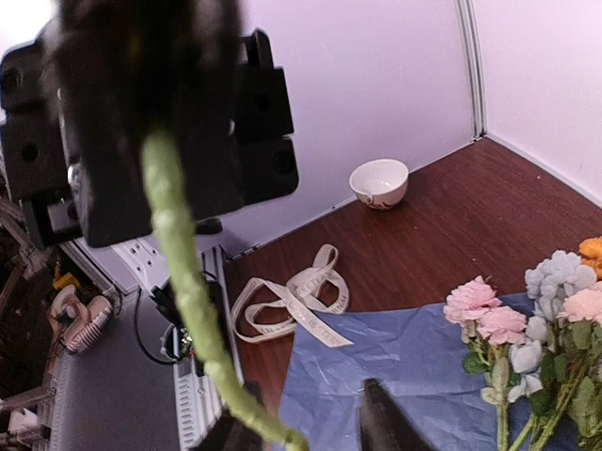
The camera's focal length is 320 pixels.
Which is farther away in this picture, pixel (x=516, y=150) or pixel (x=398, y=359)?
Pixel (x=516, y=150)
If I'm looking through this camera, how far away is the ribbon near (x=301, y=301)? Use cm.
Around 51.0 centimetres
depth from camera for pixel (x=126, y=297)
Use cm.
Around 68.7 centimetres
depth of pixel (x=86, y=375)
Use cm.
Around 53.5 centimetres
